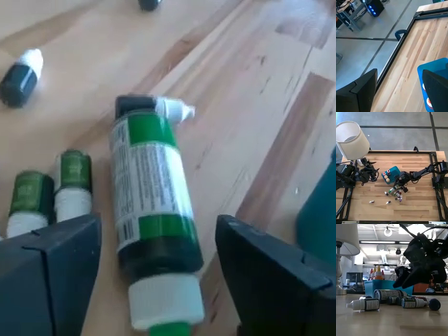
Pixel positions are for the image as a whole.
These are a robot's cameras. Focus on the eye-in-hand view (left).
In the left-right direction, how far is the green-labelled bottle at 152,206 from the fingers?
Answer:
Left by 0.3 cm
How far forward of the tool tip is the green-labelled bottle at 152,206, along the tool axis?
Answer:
1.6 cm
